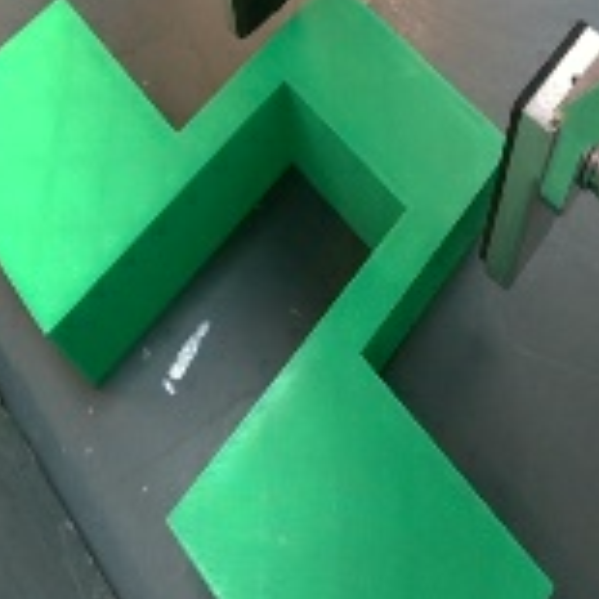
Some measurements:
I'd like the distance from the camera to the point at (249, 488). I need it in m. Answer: about 0.123m
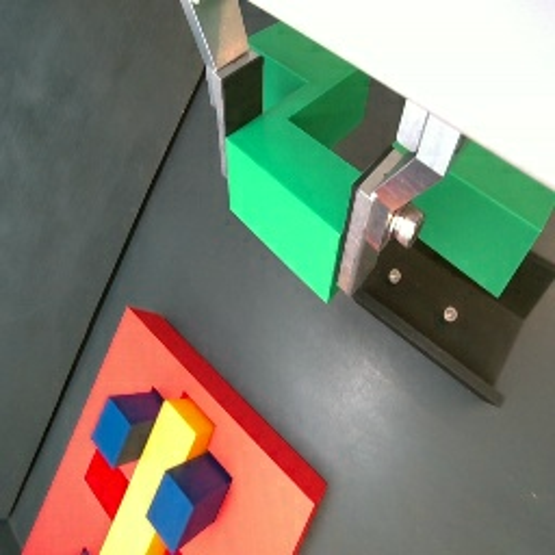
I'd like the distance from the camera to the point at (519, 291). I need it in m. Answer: about 0.259m
